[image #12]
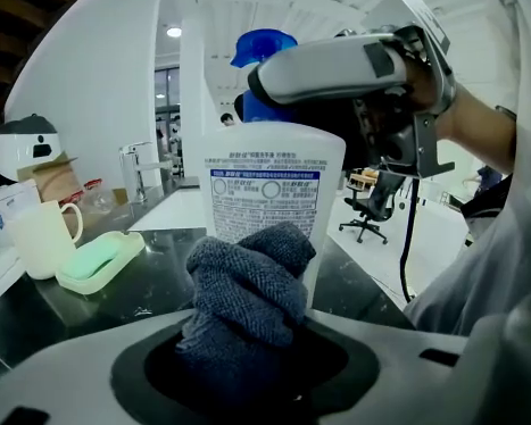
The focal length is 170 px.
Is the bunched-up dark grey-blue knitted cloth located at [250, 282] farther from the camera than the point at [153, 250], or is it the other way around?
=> The point at [153, 250].
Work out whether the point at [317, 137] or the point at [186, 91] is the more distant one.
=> The point at [186, 91].
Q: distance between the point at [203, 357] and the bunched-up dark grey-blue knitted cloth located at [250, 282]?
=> 39 mm.
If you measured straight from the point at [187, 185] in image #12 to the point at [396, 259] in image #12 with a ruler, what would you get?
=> 2173 mm.
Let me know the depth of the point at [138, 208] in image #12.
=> 392 mm.
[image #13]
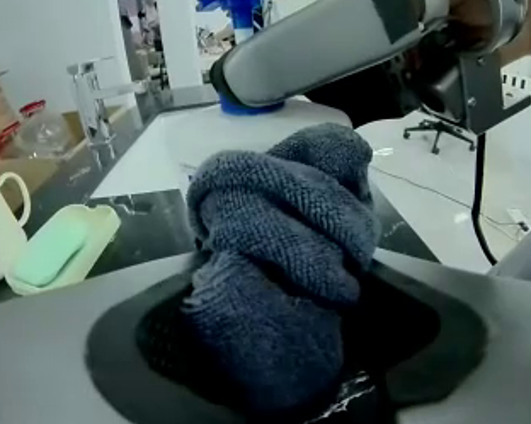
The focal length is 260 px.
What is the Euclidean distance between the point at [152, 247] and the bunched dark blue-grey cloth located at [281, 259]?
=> 215 mm.
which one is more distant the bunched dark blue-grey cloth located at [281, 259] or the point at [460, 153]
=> The point at [460, 153].
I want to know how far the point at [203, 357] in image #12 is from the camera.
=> 54 mm.
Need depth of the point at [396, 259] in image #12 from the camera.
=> 1688 mm.
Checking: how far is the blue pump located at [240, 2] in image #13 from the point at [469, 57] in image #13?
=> 114 mm.
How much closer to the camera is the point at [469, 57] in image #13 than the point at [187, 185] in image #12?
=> 594 mm.
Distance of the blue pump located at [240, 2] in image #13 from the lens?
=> 76 mm.
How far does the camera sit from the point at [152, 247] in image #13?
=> 255 mm.
